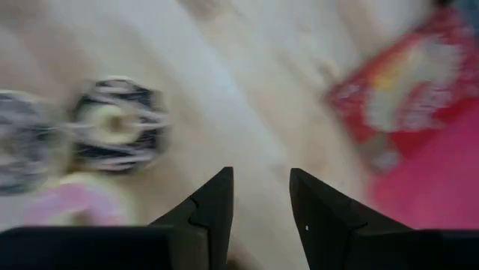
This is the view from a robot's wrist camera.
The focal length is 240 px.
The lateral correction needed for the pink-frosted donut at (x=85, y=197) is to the left.
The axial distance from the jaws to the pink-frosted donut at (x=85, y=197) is 67 millimetres.
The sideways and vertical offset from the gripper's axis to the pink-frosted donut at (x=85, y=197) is 134 millimetres to the left and 57 millimetres down.
